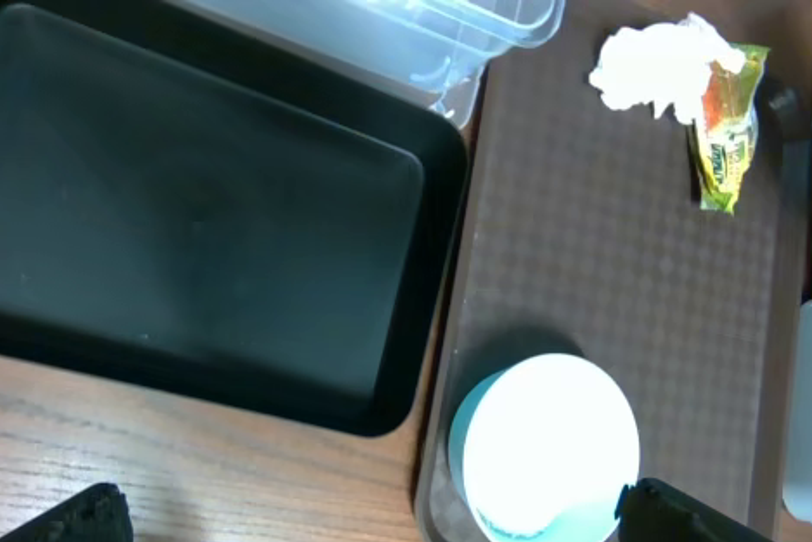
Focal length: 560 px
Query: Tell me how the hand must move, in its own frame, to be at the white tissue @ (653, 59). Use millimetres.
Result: Right: 198 millimeters; up: 59 millimeters; forward: 359 millimeters.
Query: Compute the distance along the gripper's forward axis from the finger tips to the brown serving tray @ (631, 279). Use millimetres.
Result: 304 millimeters.
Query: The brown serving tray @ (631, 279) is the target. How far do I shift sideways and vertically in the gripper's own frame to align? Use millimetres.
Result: Right: 188 millimeters; down: 85 millimeters.
